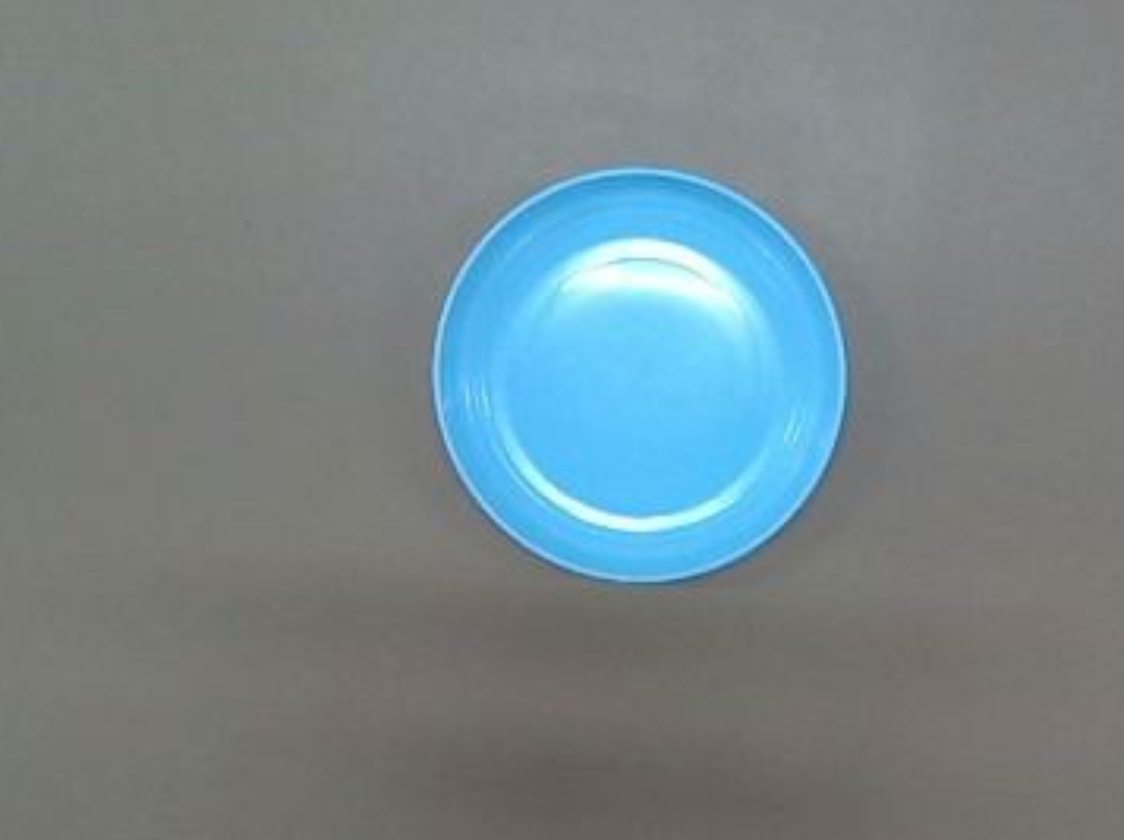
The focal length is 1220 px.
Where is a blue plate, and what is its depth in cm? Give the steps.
Position in the image: (637, 366)
Edge pixels: (494, 229), (785, 521)
Span in the image = √((785 - 494)² + (521 - 229)²) = 412 px
True span ≈ 19.7 cm
Depth = focal length × true span / span in the image = 1220 × 19.7 / 412 = 58.3 cm
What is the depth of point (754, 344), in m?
0.598
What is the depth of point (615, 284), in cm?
59.3
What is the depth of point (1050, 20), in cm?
58.3
